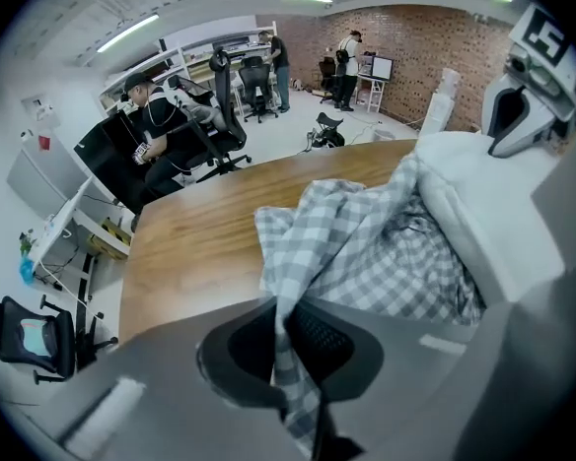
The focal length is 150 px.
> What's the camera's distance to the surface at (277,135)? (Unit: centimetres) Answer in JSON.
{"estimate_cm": 177.7}
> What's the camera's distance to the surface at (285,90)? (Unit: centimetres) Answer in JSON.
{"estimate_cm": 206.7}
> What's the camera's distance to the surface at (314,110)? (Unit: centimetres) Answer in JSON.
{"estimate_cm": 226.4}
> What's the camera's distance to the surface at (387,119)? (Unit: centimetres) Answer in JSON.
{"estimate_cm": 205.9}
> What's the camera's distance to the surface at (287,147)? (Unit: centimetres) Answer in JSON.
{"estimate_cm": 159.1}
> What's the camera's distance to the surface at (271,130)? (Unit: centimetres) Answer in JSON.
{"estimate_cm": 188.6}
